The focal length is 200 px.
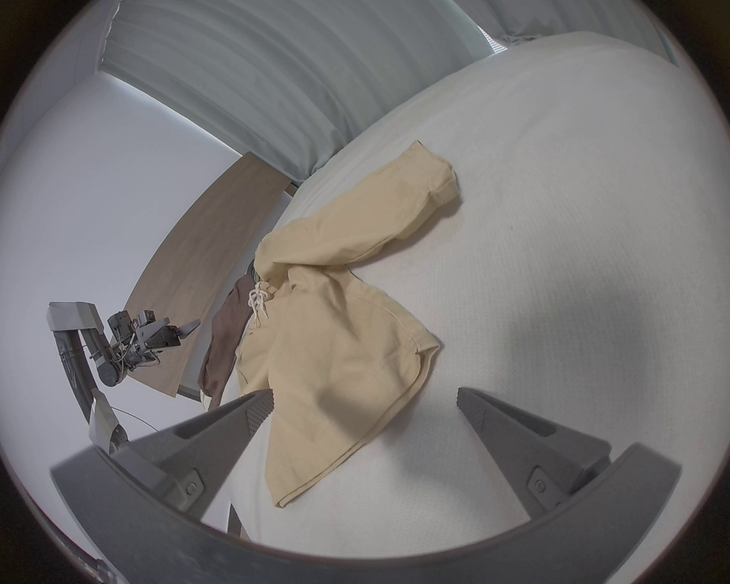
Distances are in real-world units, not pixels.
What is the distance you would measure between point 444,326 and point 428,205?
0.10m

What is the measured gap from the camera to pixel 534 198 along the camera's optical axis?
0.339 ft

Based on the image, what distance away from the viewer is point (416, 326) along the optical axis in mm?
131

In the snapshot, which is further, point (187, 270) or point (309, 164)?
point (309, 164)

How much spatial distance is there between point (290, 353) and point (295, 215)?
70.7 cm

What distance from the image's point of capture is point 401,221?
16.2 cm

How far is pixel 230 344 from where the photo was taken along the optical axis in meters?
0.44

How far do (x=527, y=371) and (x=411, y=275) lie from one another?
10.6 cm

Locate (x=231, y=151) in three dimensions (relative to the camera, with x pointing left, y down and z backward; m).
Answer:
(0.959, -1.015, -1.062)

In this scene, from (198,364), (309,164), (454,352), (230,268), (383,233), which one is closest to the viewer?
(454,352)

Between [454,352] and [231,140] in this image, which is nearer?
[454,352]

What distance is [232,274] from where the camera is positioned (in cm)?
94.7

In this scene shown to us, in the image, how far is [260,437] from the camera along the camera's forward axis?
0.20m

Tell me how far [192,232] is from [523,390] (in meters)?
1.27

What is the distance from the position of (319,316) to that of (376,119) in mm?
1186

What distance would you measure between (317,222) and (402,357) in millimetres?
262

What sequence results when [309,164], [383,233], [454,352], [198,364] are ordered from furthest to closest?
[309,164] → [198,364] → [383,233] → [454,352]

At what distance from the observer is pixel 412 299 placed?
146 mm

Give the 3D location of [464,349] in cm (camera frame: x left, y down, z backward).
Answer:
(-5.6, 3.2, -10.1)

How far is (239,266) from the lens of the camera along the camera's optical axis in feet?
3.21

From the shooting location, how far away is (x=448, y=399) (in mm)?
94

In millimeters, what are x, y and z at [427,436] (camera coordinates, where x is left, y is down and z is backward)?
(-34, 78, -91)

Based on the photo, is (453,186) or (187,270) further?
(187,270)
